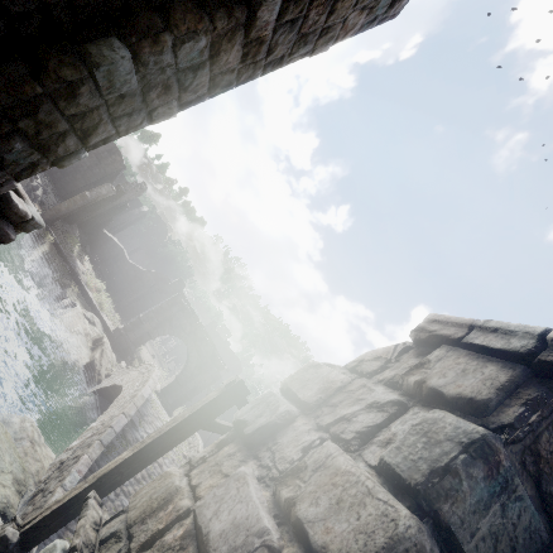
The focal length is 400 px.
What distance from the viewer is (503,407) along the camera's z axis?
2.70m

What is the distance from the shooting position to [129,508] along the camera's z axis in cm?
397

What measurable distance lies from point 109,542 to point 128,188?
3378cm

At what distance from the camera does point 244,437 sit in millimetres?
4033

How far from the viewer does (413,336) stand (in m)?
3.97

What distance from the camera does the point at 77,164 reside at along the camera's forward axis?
39.7m

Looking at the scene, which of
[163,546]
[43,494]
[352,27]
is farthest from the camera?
[43,494]

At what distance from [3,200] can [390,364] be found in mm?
4903

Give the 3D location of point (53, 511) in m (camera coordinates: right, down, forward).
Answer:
(-3.04, 3.17, 5.58)

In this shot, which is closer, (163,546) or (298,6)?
(163,546)

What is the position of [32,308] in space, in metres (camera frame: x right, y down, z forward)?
(-14.16, 1.81, 22.95)

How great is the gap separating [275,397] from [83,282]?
30163 millimetres

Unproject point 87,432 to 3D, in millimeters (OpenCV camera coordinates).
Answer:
(-6475, 5279, 13906)

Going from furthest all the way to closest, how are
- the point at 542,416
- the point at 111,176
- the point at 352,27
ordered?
the point at 111,176 → the point at 352,27 → the point at 542,416

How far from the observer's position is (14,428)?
39.9ft

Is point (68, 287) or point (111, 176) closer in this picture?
point (68, 287)

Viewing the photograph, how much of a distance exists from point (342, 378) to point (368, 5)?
410 centimetres

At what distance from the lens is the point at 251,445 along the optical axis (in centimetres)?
386

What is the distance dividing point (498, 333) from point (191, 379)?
31012 mm

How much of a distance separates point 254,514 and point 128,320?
4134 cm

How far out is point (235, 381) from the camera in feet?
20.9

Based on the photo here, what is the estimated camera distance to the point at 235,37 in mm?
3567

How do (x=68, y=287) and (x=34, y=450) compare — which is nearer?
(x=34, y=450)
